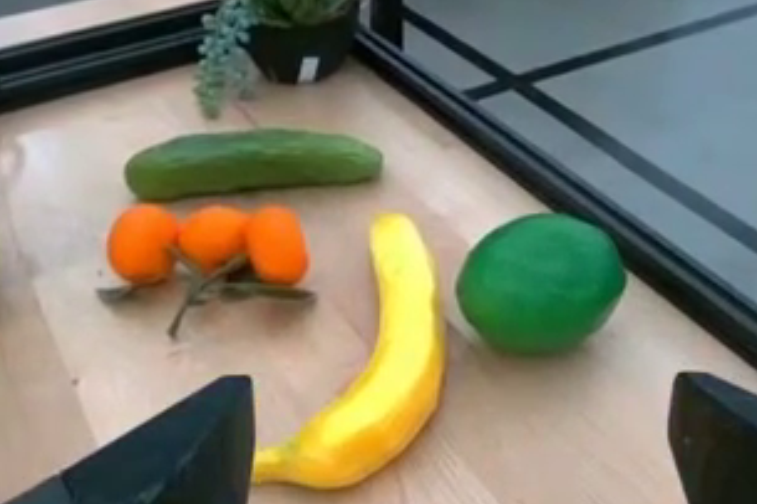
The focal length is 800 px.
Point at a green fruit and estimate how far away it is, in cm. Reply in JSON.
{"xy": [542, 276], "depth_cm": 37.7}
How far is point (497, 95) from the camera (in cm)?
233.2
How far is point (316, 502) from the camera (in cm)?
34.9
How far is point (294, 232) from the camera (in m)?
0.430
